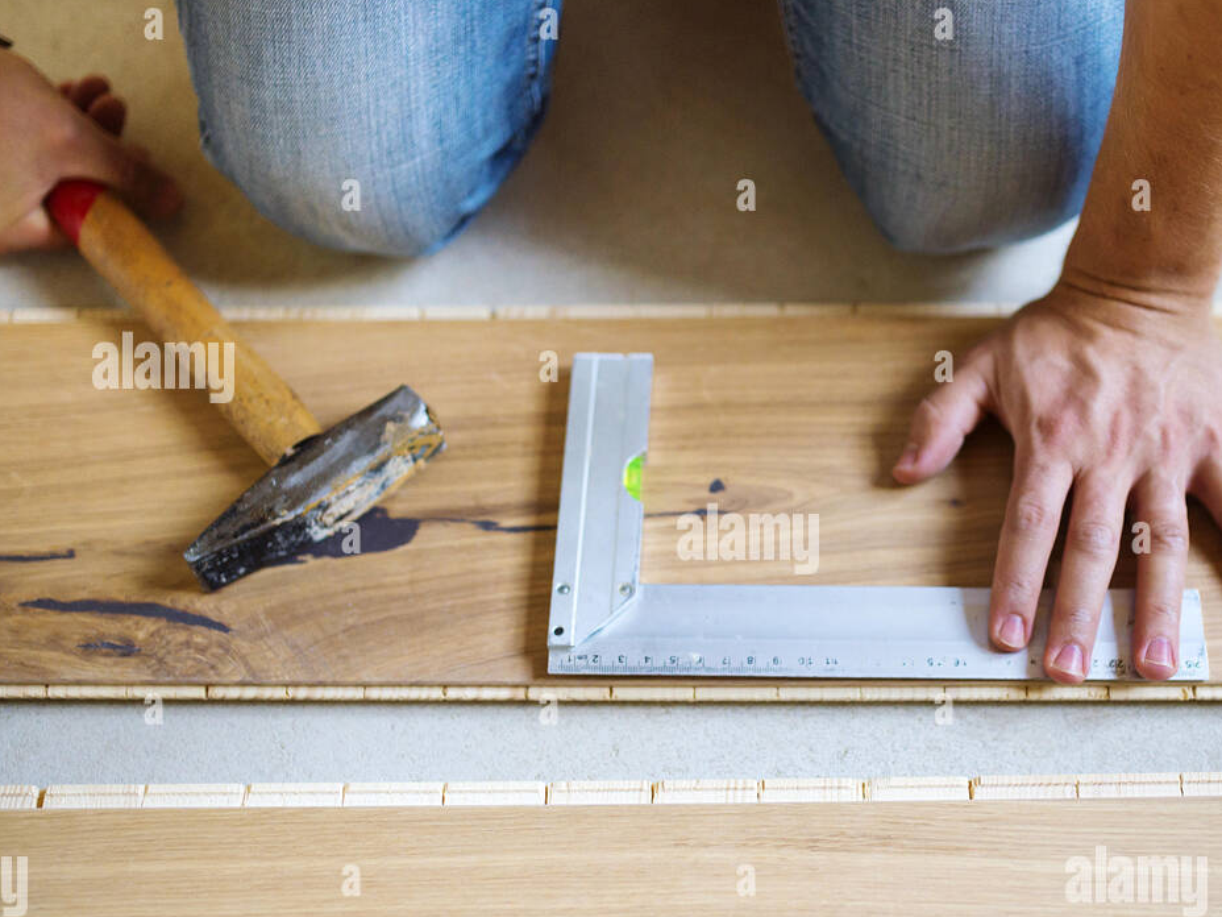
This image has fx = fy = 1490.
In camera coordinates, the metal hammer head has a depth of 0.639 m.
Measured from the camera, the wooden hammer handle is 0.677 m away.
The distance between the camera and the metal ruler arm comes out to 0.634 m.
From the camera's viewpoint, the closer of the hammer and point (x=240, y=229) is the hammer.
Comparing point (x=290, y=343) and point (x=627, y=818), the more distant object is point (x=290, y=343).
